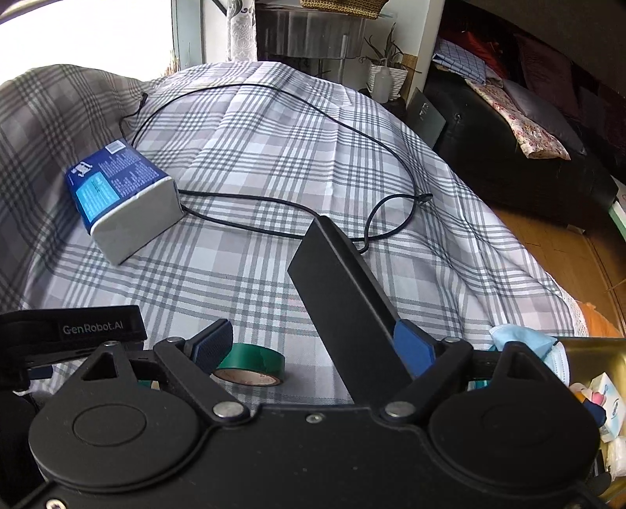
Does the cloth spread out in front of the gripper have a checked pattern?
Yes, it has a plaid pattern of crossing dark and light lines.
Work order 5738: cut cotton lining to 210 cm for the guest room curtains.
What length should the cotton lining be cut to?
The cotton lining should be cut to 210 cm.
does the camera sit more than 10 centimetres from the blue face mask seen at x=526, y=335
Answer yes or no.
yes
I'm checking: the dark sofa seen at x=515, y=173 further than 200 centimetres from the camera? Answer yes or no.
no
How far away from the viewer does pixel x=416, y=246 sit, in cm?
approximately 29.6 centimetres
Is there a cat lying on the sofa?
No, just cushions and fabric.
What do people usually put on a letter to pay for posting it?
A postage stamp
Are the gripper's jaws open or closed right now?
The gripper is open, with its two jaws spread well apart.
